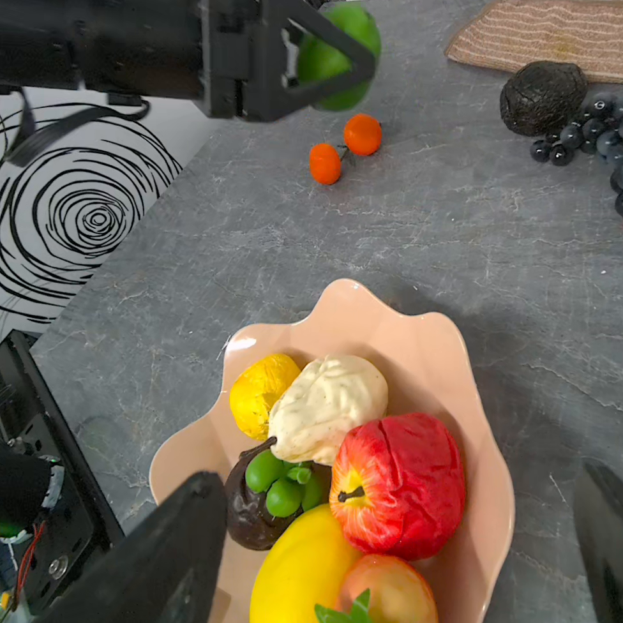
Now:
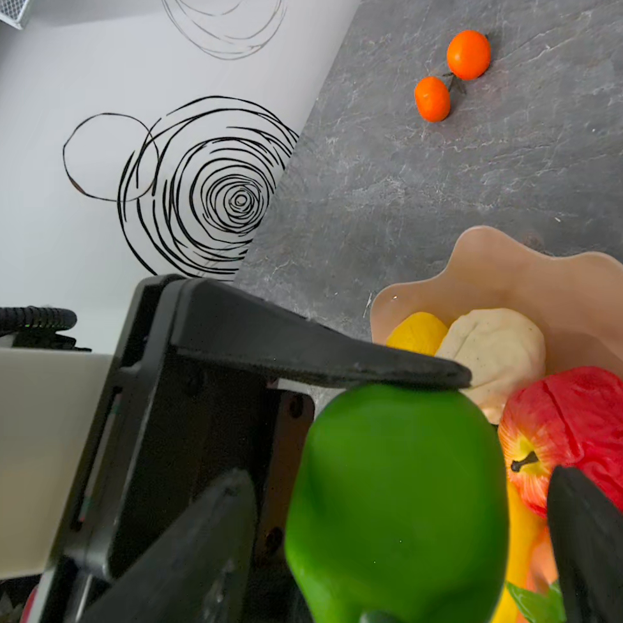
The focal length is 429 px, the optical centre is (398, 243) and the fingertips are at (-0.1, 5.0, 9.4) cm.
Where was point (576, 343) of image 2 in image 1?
[412, 392]
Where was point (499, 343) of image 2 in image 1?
[346, 386]
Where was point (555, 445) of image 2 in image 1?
[380, 475]
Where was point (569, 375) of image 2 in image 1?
[402, 418]
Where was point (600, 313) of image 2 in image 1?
[435, 368]
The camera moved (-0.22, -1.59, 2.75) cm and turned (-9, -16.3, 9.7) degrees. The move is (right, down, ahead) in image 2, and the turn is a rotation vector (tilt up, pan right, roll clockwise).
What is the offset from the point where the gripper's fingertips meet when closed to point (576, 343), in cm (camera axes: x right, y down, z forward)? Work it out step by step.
Same point in image 1: (412, 392)
Lens distortion: small, but non-square pixels can throw off triangulation
Depth ≈ 26.8 cm
Right of the camera ≈ 11.1 cm
Down from the camera ≈ 5.8 cm
Offset = (right, down, depth) - fingertips = (11.1, 5.8, 26.8) - (-0.1, 5.0, 9.4) = (11.2, 0.8, 17.4) cm
Would the fingertips close on that exact spot? no
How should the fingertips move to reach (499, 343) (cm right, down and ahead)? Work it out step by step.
Same point in image 1: (346, 386)
Lens distortion: small, but non-square pixels can throw off triangulation
Depth ≈ 24.8 cm
Right of the camera ≈ 5.9 cm
Down from the camera ≈ 5.4 cm
Offset = (right, down, depth) - fingertips = (5.9, 5.4, 24.8) - (-0.1, 5.0, 9.4) = (6.0, 0.4, 15.4) cm
Would the fingertips close on that exact spot? no
